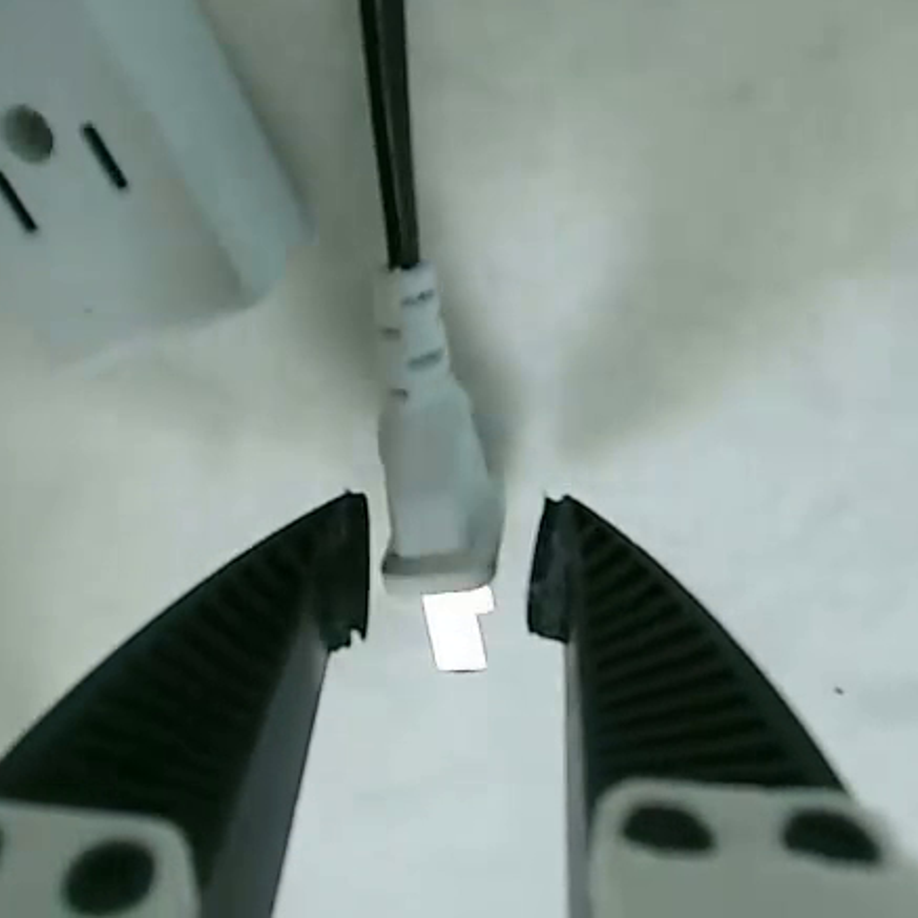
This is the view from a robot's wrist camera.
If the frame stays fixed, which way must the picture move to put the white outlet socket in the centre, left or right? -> right
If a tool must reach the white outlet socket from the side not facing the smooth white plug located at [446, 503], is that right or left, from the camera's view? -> left
